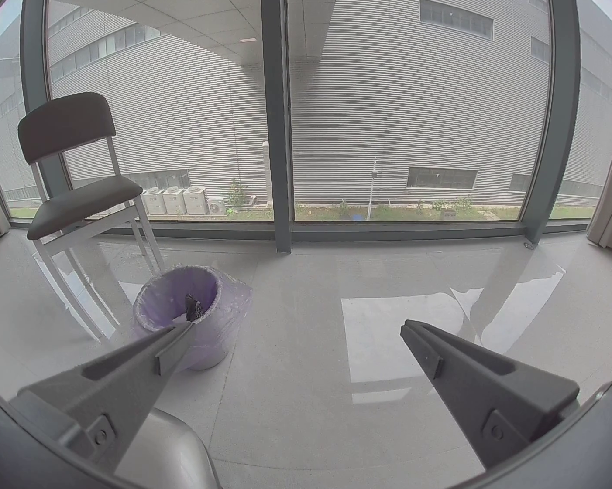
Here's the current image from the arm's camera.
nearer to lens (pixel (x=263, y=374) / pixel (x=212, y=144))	pixel (x=263, y=374)
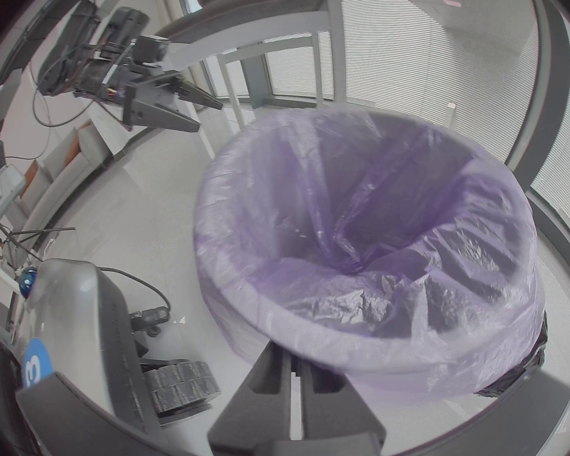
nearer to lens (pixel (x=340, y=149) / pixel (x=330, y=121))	pixel (x=330, y=121)
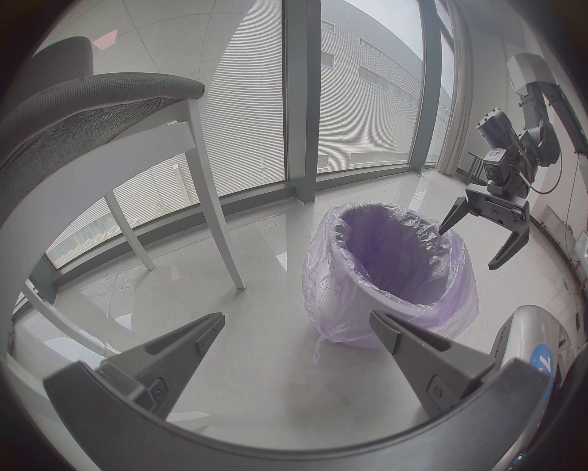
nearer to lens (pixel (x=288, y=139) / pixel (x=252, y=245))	pixel (x=252, y=245)
